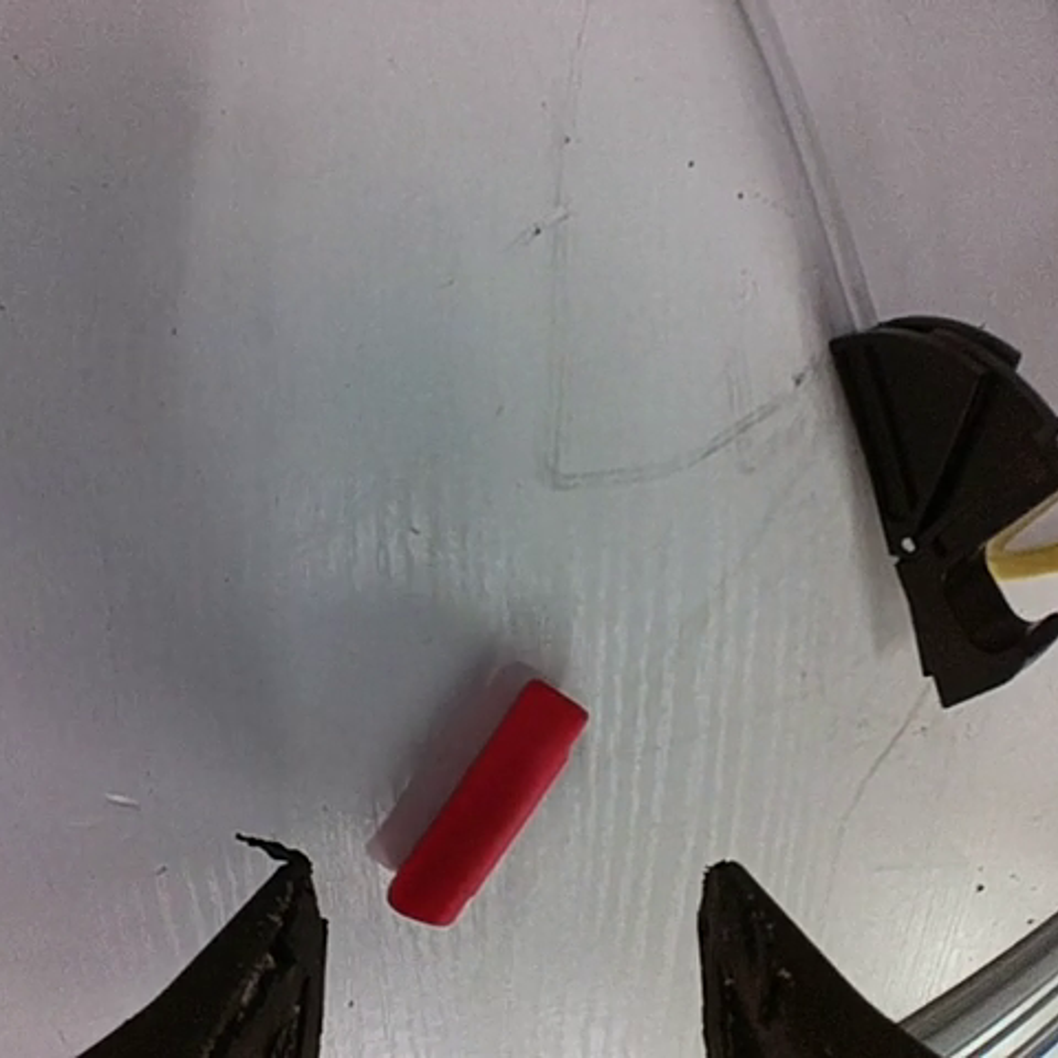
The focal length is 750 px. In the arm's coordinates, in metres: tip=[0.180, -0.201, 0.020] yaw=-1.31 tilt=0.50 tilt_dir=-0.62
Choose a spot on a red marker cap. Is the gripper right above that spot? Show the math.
Red marker cap: pixel (457, 854)
Where the gripper would land: (479, 837)
Offset right in the picture ≈ -0.004 m
Offset up in the picture ≈ -0.003 m
Picture right, in the arm's axes = (cos(yaw), sin(yaw)) = (cos(-1.31), sin(-1.31)) = (0.258, -0.966)
Picture up, in the arm's axes = (-sin(yaw), cos(yaw)) = (0.966, 0.258)
Move = offset right * picture right + offset up * picture up = -0.004 * (0.258, -0.966) + (-0.003) * (0.966, 0.258) = (-0.004, 0.003) m
Goal = tip + move = (0.180, -0.201) + (-0.004, 0.003) = (0.176, -0.198) m
Length of the move = sqrt((-0.004)^2 + 0.003^2) = 0.005 m
Lined up (within 0.02 m)? 0.005 < 0.02, so yes
